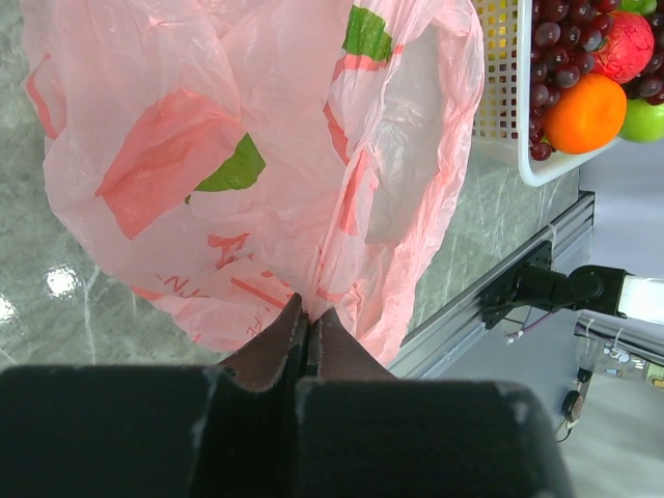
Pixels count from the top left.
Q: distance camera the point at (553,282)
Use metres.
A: 0.588
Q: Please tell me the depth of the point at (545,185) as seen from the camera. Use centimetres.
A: 64.6
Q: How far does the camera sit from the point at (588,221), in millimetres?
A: 792
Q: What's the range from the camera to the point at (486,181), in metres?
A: 0.536
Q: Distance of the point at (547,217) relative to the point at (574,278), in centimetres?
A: 15.3
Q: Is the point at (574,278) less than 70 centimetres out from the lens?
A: yes
